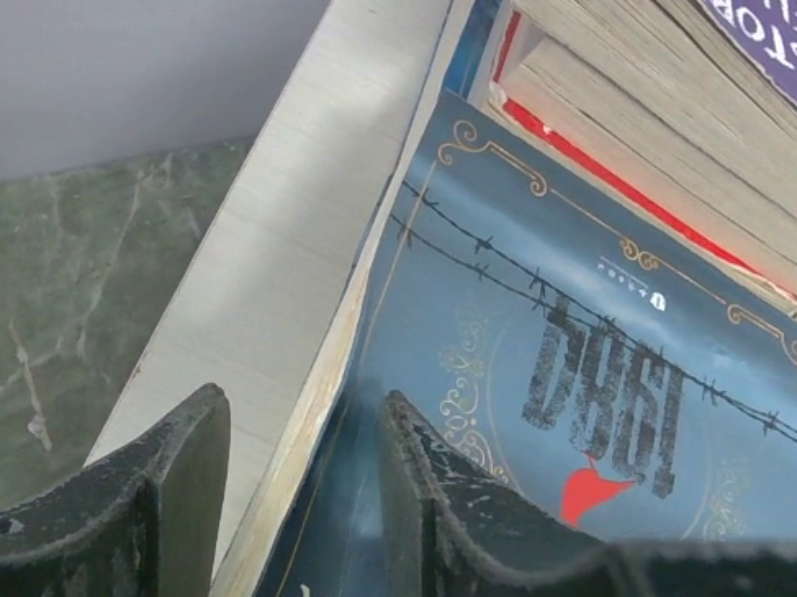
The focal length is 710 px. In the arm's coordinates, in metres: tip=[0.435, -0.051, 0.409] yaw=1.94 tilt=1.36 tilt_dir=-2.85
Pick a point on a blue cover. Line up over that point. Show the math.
Blue cover: at (529, 291)
Spot straight below the gripper: (303, 399)
Offset right in the picture ≈ 0.056 m
Offset up in the picture ≈ 0.033 m
Picture right, in the arm's axes = (cos(yaw), sin(yaw)) = (cos(1.94), sin(1.94)) = (-0.361, 0.933)
Picture up, in the arm's axes = (-sin(yaw), cos(yaw)) = (-0.933, -0.361)
Move = offset right × picture right + offset up × picture up = 0.056 × (-0.361, 0.933) + 0.033 × (-0.933, -0.361) = (-0.051, 0.040) m
New position = tip + move = (0.435, -0.051) + (-0.051, 0.040) = (0.384, -0.011) m
Length of the move = √((-0.051)² + 0.040²) = 0.065 m
Lined up before the move (within 0.02 m)? 0.065 ≥ 0.02, so no
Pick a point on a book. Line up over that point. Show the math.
Book: at (707, 58)
Spot straight below the gripper: (303, 399)
Offset right in the picture ≈ 0.094 m
Offset up in the picture ≈ 0.089 m
Picture right, in the arm's axes = (cos(yaw), sin(yaw)) = (cos(1.94), sin(1.94)) = (-0.361, 0.933)
Picture up, in the arm's axes = (-sin(yaw), cos(yaw)) = (-0.933, -0.361)
Move = offset right × picture right + offset up × picture up = 0.094 × (-0.361, 0.933) + 0.089 × (-0.933, -0.361) = (-0.117, 0.056) m
New position = tip + move = (0.435, -0.051) + (-0.117, 0.056) = (0.318, 0.005) m
Length of the move = √((-0.117)² + 0.056²) = 0.130 m
Lined up before the move (within 0.02 m)? 0.130 ≥ 0.02, so no
